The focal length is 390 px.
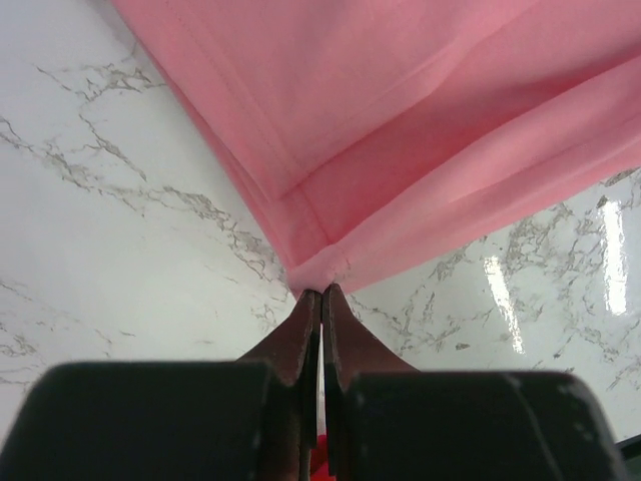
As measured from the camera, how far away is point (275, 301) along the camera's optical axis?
235 millimetres

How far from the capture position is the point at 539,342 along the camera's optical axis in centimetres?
28.6

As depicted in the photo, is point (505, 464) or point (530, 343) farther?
point (530, 343)

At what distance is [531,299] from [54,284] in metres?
0.290

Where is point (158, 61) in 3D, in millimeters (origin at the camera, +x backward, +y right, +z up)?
(-165, -71, 76)

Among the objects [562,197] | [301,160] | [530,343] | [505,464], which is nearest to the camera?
[505,464]

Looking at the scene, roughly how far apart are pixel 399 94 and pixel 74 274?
19.1cm

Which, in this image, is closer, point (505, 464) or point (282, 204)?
point (505, 464)

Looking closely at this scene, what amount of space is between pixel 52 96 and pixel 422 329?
9.38 inches

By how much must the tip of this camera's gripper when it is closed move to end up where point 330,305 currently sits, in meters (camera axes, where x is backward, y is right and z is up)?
(0.031, 0.003, 0.000)

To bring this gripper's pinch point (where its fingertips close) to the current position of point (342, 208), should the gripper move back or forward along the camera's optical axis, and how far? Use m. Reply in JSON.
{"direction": "forward", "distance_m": 0.053}

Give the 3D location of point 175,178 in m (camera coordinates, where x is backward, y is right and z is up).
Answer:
(-0.191, -0.073, 0.031)

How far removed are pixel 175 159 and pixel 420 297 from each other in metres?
0.163

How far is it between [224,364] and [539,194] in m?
0.207

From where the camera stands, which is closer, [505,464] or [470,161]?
[505,464]

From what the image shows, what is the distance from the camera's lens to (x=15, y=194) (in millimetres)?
184

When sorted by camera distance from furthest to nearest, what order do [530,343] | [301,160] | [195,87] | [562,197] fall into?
[530,343] > [562,197] > [301,160] > [195,87]

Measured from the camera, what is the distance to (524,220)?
23.1 cm

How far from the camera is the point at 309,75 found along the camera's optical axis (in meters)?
0.176

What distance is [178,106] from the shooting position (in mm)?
175

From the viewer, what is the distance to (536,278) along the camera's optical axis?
0.254 m

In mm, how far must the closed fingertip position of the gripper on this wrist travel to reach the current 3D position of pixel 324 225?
60

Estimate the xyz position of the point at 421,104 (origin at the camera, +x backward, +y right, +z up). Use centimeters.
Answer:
(-18.8, 4.6, 6.6)

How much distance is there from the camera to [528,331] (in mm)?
278

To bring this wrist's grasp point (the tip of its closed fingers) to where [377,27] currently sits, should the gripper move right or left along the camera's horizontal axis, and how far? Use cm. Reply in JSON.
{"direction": "right", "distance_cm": 2.4}

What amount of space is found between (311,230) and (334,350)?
0.398ft

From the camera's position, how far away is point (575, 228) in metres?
0.238
